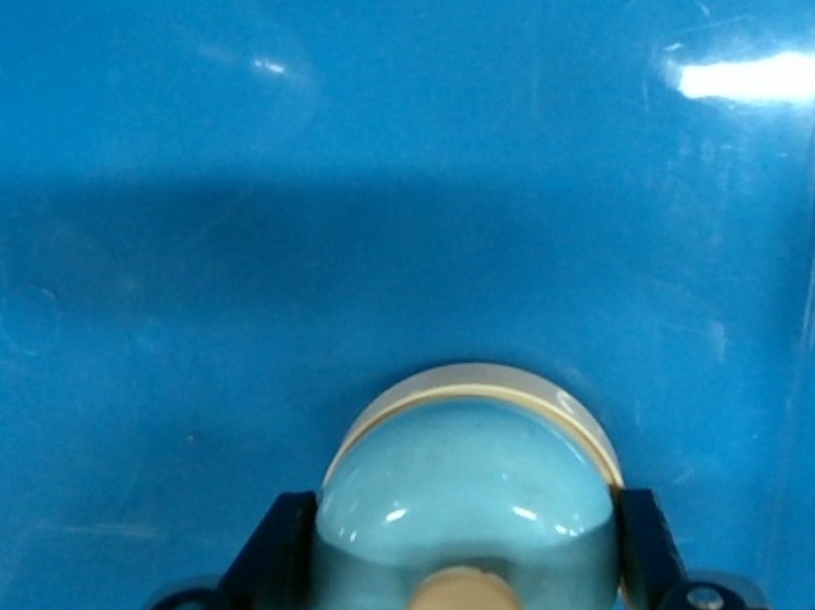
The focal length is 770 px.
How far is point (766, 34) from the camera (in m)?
0.155
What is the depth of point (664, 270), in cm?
16.2
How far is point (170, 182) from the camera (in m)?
0.170
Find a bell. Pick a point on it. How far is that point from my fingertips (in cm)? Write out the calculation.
Where the fingertips would meet: at (466, 523), depth ≈ 16.4 cm
Bell: at (471, 539), depth ≈ 12.4 cm
Ahead = object depth − fingertip depth = 12.4 − 16.4 = -4.0 cm
Right of the fingertips ≈ 0.3 cm
Down from the fingertips ≈ -1.2 cm
Total distance = √(ahead² + right² + down²) = √((-4.0)² + 0.3² + (-1.2)²) = 4.2 cm
